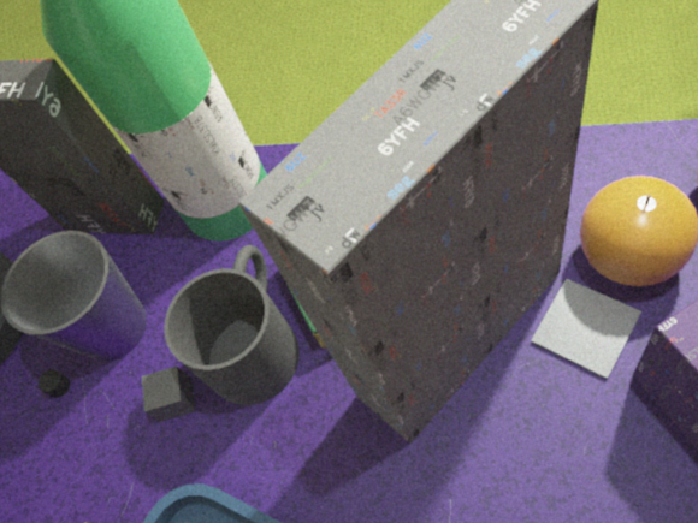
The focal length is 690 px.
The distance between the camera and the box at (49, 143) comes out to 53.4 cm.
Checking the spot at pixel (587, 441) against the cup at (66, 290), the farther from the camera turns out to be the cup at (66, 290).
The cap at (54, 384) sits 57.2 cm from the camera.
